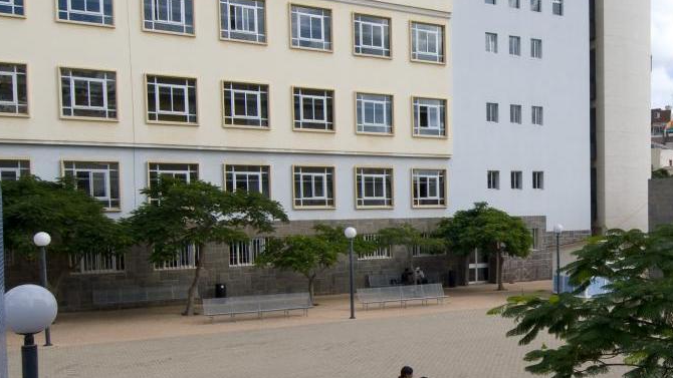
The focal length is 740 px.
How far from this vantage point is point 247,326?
2512cm

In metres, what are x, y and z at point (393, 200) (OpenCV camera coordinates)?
(2.69, 0.52, 34.68)

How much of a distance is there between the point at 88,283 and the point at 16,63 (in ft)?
27.7

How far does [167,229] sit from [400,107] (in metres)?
13.4

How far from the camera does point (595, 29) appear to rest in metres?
44.3

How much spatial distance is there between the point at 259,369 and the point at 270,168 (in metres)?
14.9

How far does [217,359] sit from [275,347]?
6.60ft

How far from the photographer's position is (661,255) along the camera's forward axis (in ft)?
24.8

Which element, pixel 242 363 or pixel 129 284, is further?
pixel 129 284

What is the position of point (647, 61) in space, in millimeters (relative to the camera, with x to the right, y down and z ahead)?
(19815, -8135, 45734)

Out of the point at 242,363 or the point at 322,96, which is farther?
the point at 322,96

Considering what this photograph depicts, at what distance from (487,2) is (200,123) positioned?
1666cm

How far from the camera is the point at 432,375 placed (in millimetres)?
16606

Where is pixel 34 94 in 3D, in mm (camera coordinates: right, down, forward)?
(-10937, -3446, 27960)

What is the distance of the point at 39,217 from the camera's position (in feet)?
78.1

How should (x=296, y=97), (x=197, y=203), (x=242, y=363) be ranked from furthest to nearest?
(x=296, y=97), (x=197, y=203), (x=242, y=363)

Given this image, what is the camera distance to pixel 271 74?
104 feet

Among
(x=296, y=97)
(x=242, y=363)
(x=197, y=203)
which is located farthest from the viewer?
(x=296, y=97)

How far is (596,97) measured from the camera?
44.6 metres

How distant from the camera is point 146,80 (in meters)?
29.7

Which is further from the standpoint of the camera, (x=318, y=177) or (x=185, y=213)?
(x=318, y=177)

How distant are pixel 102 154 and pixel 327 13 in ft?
37.7

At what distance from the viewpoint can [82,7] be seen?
94.6ft
